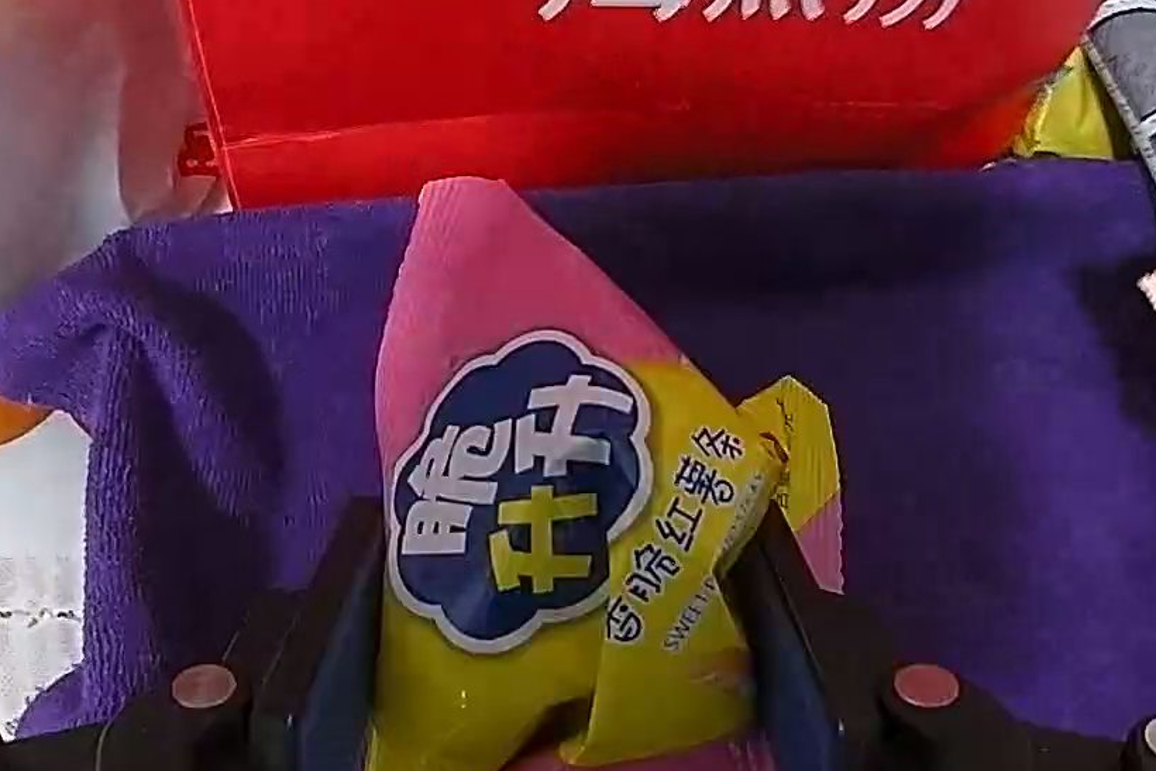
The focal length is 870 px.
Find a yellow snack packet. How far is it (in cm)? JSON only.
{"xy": [573, 494], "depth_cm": 9.0}
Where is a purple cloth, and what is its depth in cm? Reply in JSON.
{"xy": [1050, 526], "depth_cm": 19.1}
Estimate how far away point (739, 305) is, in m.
0.208
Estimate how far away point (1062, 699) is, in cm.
16.6
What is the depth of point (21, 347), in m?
0.151
